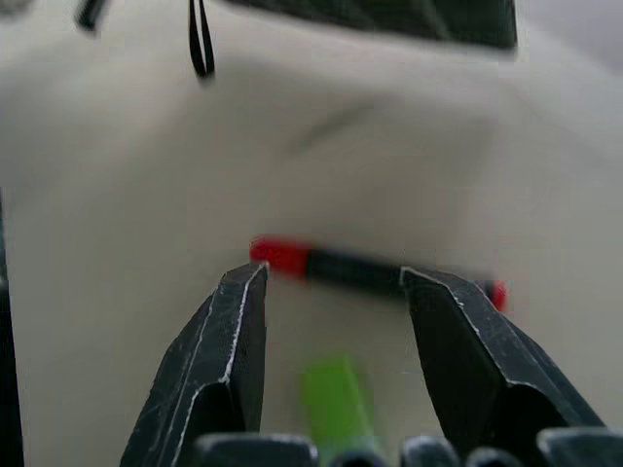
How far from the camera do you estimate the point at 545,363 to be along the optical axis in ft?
0.20

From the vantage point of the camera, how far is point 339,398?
0.489 ft

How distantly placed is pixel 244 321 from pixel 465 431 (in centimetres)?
4.2

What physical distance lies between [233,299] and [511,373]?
0.05 metres

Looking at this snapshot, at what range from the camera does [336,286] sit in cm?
18.5

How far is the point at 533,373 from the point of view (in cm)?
5.9

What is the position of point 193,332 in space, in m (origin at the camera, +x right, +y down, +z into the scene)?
(-0.019, 0.017, 0.066)

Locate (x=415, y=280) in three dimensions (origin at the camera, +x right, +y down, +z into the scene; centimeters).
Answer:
(2.5, 1.1, 8.7)

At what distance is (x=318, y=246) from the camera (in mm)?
199

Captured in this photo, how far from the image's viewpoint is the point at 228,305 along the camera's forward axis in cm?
7.0

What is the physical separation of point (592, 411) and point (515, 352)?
12mm

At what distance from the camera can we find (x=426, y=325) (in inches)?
3.18

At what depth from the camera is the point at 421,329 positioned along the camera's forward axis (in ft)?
0.27

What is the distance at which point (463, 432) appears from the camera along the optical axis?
0.07 meters

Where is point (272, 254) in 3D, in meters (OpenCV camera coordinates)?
(-0.017, 0.011, 0.197)
